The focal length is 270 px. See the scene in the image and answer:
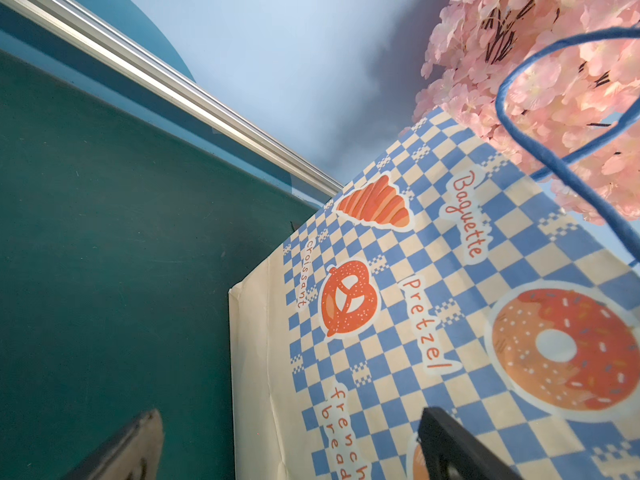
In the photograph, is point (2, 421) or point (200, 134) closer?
point (2, 421)

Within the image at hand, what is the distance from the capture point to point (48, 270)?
19.3 centimetres

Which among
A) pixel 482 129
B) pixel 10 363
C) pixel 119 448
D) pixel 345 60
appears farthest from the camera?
pixel 345 60

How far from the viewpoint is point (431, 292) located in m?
0.160

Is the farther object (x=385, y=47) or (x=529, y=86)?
(x=385, y=47)

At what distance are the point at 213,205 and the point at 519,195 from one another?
1.125 ft

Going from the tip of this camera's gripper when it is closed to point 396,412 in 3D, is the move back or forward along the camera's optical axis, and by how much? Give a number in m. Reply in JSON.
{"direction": "forward", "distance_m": 0.053}

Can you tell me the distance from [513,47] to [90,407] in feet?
1.896

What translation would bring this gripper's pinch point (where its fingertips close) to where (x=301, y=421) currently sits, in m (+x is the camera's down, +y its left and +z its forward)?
(0.064, 0.004, 0.088)

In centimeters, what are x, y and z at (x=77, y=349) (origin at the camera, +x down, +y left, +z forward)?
(7.6, 18.2, 18.1)

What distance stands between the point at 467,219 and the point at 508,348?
2.63 inches

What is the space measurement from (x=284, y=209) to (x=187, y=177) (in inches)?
7.61

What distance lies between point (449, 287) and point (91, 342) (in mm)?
255

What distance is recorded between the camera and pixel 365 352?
0.170 meters

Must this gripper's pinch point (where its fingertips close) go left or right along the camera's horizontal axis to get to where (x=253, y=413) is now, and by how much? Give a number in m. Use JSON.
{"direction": "left", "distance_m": 0.048}

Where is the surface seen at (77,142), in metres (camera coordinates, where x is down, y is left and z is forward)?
(-0.100, 0.265, 0.271)

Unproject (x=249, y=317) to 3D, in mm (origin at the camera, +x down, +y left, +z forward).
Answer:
(76, 74, 269)

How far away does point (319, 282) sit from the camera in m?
0.220

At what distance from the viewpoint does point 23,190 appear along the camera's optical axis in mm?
209

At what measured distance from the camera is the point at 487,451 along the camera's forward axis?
2.78 inches

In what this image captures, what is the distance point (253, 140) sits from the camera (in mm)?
450

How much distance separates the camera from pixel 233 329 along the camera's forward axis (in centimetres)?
28.5

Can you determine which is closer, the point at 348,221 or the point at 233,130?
the point at 348,221

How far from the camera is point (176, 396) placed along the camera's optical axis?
0.703 ft

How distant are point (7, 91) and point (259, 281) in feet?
1.018

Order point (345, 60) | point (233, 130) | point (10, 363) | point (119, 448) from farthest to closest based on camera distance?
1. point (345, 60)
2. point (233, 130)
3. point (10, 363)
4. point (119, 448)

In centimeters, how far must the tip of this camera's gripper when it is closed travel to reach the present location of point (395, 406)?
7.9
